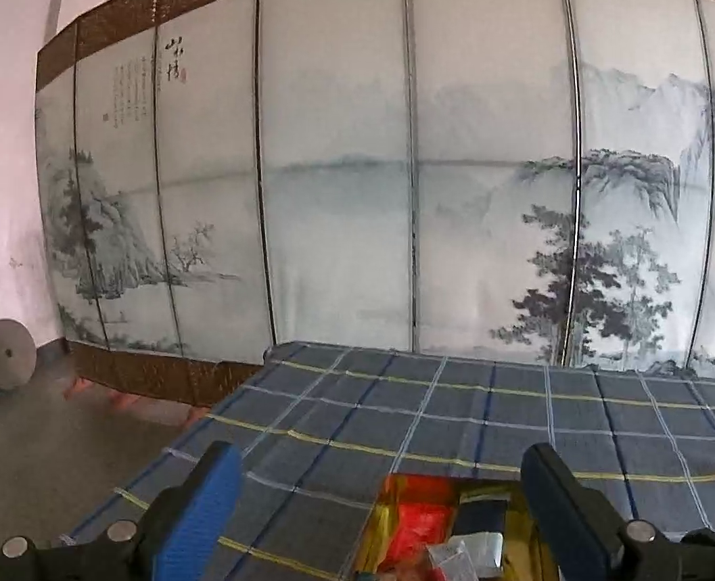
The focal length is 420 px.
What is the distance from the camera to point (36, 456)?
139.3 centimetres

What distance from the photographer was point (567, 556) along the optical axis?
70 millimetres

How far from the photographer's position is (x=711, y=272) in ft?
3.193

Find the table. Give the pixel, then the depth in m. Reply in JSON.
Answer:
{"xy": [456, 404], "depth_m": 0.646}

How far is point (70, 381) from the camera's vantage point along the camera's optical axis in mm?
2122

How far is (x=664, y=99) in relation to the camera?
0.890 meters

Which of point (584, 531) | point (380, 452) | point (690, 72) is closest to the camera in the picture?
point (584, 531)

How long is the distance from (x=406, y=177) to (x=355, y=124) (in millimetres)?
232

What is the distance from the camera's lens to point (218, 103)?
1.297 m

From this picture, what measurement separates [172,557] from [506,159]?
47.69 inches

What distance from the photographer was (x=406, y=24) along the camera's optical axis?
1093 millimetres

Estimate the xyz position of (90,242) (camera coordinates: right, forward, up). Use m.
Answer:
(-1.243, 1.634, 0.250)

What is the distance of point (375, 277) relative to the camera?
1.329 m

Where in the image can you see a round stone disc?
(6, 353)

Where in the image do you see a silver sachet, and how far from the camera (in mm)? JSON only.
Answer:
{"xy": [456, 569], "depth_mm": 274}

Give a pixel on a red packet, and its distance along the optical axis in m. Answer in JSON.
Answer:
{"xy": [422, 529], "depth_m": 0.369}

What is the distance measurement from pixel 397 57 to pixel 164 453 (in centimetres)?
119.3

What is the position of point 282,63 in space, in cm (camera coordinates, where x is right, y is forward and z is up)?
(-25.3, 120.7, 75.0)

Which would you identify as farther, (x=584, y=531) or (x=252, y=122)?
(x=252, y=122)

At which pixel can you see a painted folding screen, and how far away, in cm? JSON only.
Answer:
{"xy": [408, 167], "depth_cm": 121.2}

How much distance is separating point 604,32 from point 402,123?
2.306 feet

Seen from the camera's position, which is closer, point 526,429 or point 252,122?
point 526,429
